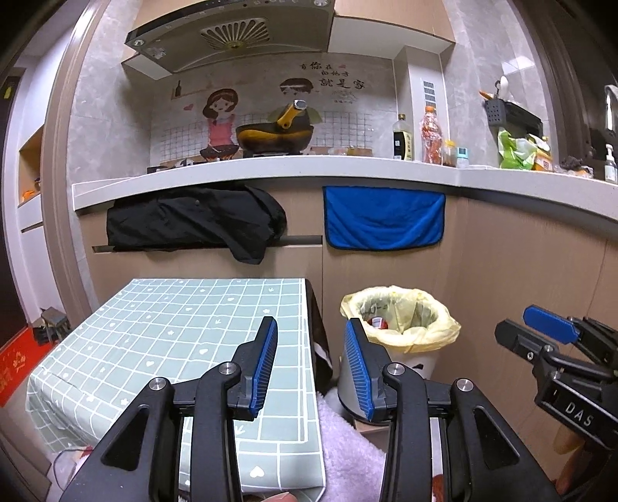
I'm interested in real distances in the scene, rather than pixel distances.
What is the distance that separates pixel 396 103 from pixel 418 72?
23.9 centimetres

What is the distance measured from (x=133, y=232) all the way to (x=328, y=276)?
2.091ft

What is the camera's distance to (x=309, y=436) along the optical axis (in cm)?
22.6

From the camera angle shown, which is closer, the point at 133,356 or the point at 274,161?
the point at 133,356

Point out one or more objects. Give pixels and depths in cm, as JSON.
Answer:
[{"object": "black garment", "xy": [193, 222], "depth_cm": 59.5}, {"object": "kitchen counter", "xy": [348, 170], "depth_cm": 56.6}, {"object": "green grid cloth", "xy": [174, 340], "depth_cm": 38.9}, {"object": "blue towel", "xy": [382, 218], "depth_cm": 61.9}]

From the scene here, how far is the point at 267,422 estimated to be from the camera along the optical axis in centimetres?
24.5

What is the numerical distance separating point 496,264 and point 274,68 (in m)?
1.294

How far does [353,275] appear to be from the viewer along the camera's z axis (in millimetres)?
679

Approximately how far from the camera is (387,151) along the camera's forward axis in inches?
42.77

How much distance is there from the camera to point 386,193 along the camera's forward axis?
0.599 meters

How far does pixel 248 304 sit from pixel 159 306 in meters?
0.242

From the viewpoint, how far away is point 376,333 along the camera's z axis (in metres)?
0.406

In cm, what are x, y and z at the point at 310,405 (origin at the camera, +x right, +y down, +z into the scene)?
(0.1, 19.1, 27.4)

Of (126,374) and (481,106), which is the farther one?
(481,106)

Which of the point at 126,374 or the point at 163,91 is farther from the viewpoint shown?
the point at 163,91

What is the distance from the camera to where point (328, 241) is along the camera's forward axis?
635mm

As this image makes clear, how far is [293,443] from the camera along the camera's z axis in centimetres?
21.5

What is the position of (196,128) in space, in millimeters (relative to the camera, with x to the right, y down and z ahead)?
(-609, -710, 1024)
